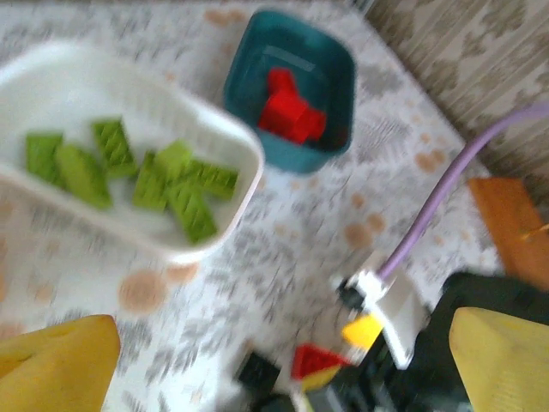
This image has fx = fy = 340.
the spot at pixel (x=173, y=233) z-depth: 13.4 inches.
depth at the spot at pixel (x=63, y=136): 13.0 inches.
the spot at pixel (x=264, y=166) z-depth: 16.7 inches.
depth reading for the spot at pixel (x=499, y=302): 5.9 inches.
